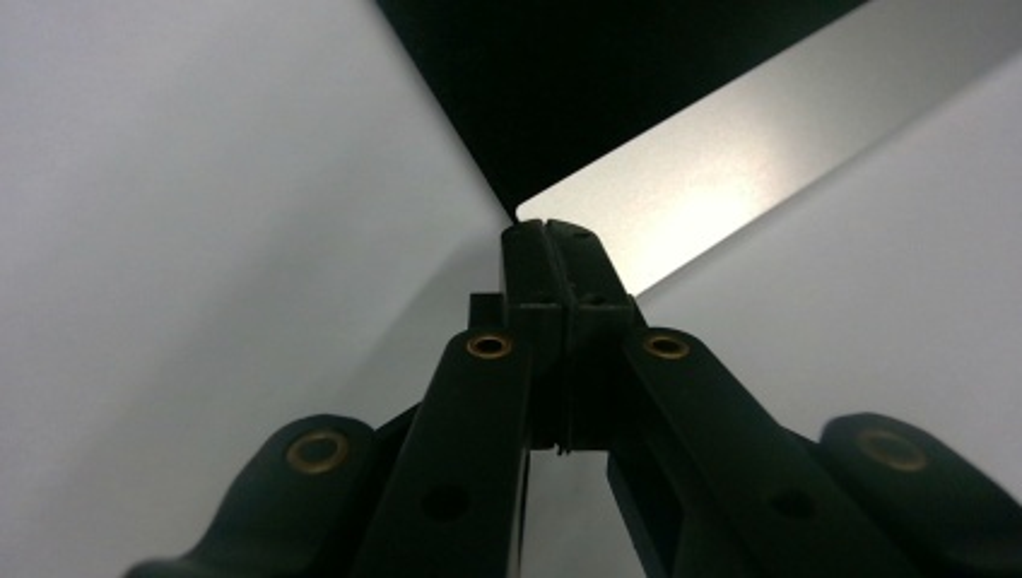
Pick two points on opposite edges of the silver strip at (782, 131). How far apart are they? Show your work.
True size: about 3.0 cm
Opposite edges: (748, 72), (812, 182)
Size in pixels = sqrt((812 - 748)^2 + (182 - 72)^2) = 127 px
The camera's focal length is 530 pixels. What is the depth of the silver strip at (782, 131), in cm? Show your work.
Depth = focal length * true size / size in pixels = 530 * 3.0 / 127 = 12.5 cm
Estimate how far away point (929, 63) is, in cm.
12.9
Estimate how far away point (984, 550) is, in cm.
4.8
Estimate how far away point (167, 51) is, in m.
0.108
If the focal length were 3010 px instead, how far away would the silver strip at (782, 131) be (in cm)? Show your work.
Depth = focal length * true size / size in pixels = 3010 * 3.0 / 127 = 71.1 cm
